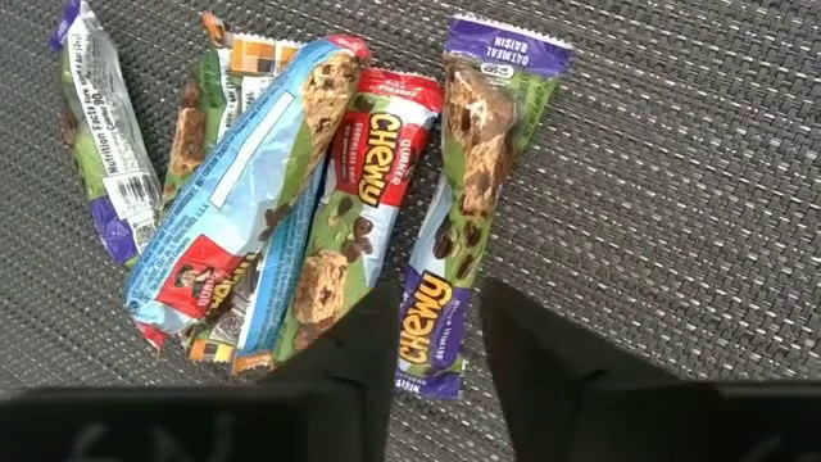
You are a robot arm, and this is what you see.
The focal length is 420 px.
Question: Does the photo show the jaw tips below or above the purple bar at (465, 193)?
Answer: below

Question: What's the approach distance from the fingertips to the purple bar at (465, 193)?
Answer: 3.0 cm

